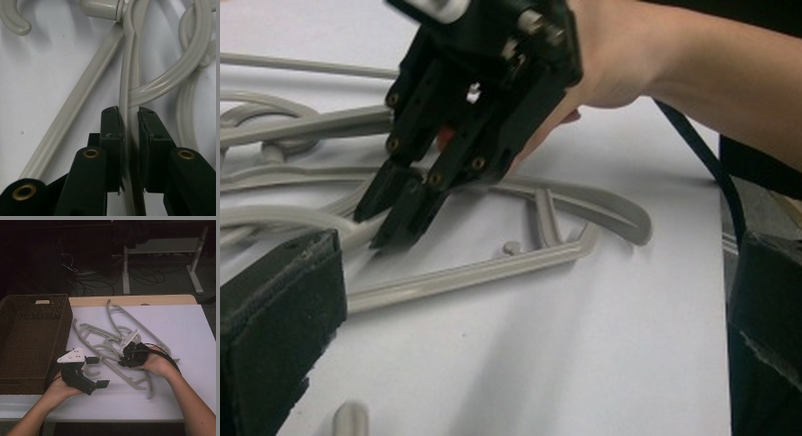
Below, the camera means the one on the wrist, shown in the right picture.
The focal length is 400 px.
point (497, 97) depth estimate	7 in
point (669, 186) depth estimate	13 in
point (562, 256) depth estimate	9 in
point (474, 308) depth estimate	8 in
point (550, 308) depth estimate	8 in
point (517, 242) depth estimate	9 in
